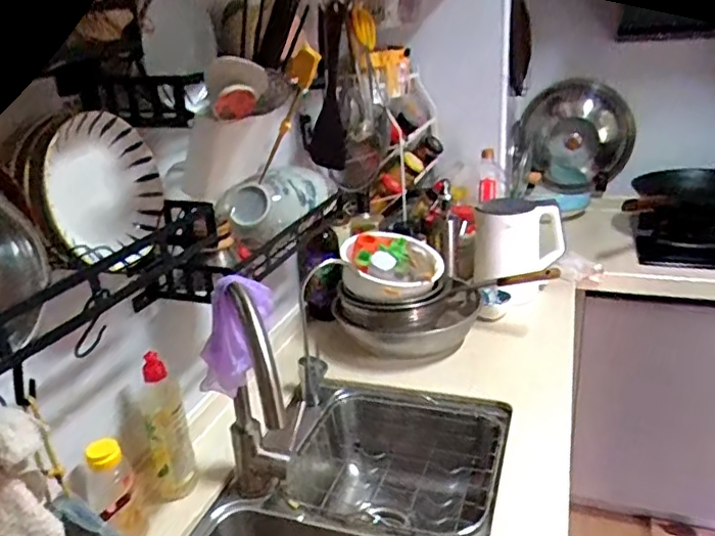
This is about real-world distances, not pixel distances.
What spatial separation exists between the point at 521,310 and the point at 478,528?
627mm

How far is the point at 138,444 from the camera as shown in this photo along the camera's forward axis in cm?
84.8

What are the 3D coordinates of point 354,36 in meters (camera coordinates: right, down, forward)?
(-0.005, -0.437, 1.135)

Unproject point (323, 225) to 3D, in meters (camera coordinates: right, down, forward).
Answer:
(-0.074, -0.092, 1.296)

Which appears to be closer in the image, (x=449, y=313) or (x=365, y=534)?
(x=365, y=534)

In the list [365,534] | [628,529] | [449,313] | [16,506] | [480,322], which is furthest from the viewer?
[628,529]

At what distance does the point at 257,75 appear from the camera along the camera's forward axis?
2.115 ft

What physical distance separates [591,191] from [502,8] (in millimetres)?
760

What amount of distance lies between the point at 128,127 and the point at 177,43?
17.3 cm

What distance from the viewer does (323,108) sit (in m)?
1.244

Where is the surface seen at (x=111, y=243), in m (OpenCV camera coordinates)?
(-0.288, -0.028, 0.703)

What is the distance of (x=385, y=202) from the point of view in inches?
55.89

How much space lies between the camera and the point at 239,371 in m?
0.727

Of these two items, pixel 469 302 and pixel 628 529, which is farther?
pixel 628 529

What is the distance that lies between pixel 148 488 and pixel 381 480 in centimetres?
42.1

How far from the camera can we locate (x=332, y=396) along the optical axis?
3.630ft

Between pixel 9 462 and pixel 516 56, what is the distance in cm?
149.0

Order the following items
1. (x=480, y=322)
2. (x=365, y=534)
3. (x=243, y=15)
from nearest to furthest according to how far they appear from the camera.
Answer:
(x=243, y=15) < (x=365, y=534) < (x=480, y=322)

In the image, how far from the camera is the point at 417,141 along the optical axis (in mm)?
1562

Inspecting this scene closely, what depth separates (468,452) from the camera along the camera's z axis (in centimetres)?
104.7

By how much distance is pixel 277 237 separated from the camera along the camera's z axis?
0.994 meters

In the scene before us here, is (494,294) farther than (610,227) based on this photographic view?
No

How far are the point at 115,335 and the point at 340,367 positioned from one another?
0.460m
